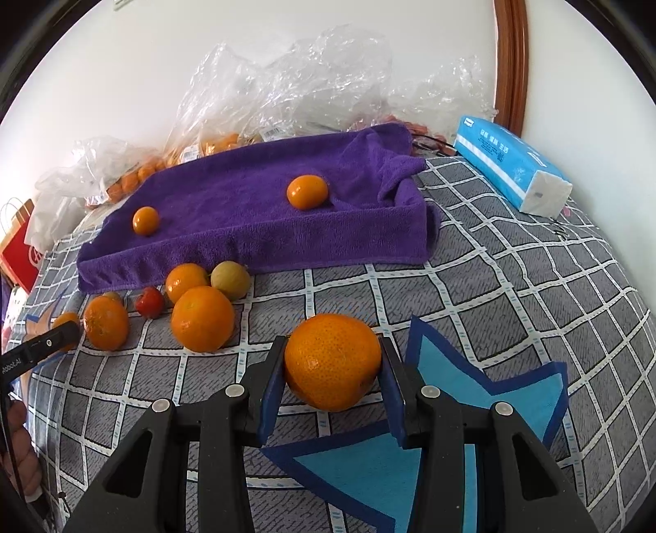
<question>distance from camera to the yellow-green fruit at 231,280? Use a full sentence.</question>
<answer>From the lens, the yellow-green fruit at 231,280 is about 5.9 inches away.</answer>
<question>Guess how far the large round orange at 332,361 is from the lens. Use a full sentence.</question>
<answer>From the lens, the large round orange at 332,361 is about 3.5 inches away.</answer>
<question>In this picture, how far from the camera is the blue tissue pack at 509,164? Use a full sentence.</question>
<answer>The picture puts the blue tissue pack at 509,164 at a depth of 7.9 inches.</answer>
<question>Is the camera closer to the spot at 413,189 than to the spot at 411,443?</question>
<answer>Nope.</answer>
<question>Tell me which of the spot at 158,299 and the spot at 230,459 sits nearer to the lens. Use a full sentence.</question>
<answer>Of the spot at 230,459 and the spot at 158,299, the one nearer the lens is the spot at 230,459.</answer>
